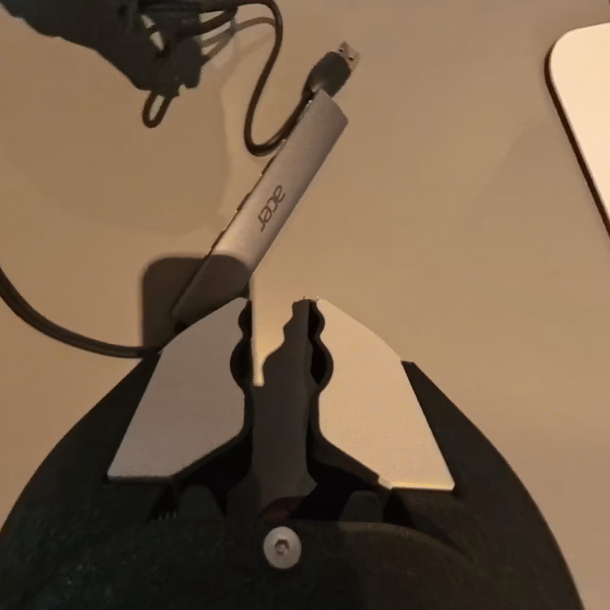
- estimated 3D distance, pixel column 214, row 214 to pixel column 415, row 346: 11.6 cm
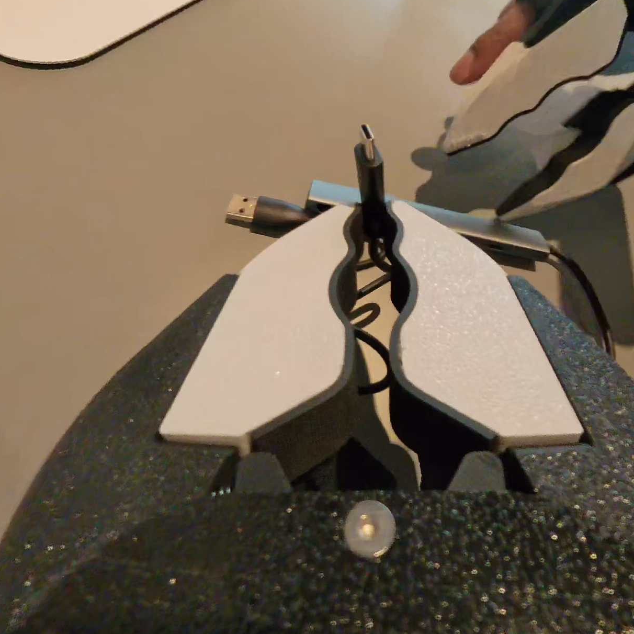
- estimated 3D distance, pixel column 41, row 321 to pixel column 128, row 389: 11.9 cm
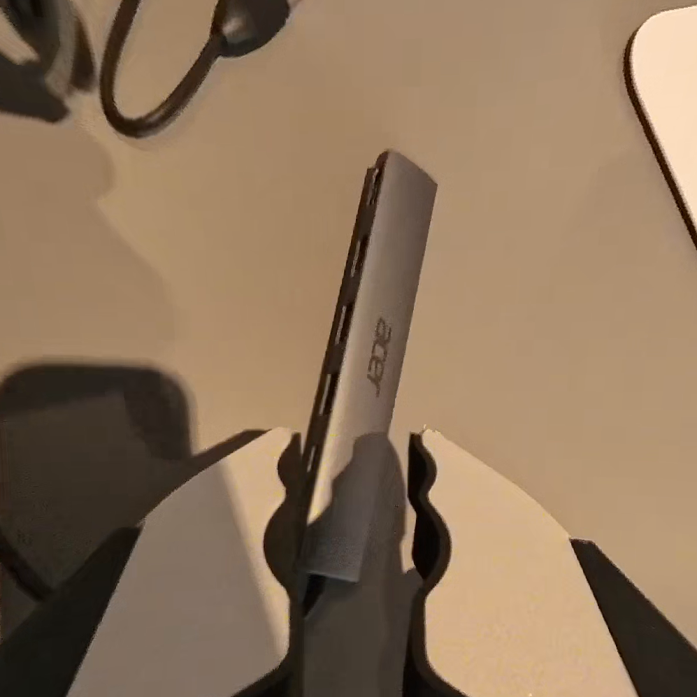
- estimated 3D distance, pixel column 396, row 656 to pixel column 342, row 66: 18.6 cm
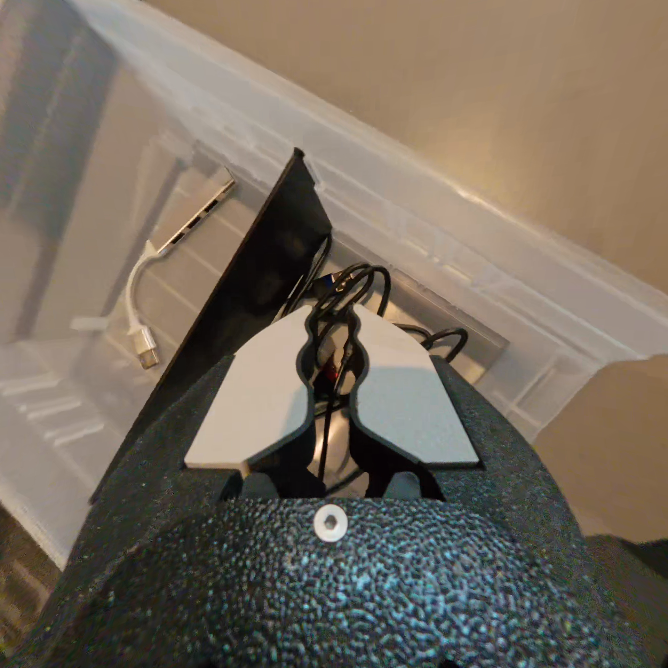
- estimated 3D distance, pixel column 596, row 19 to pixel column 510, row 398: 20.8 cm
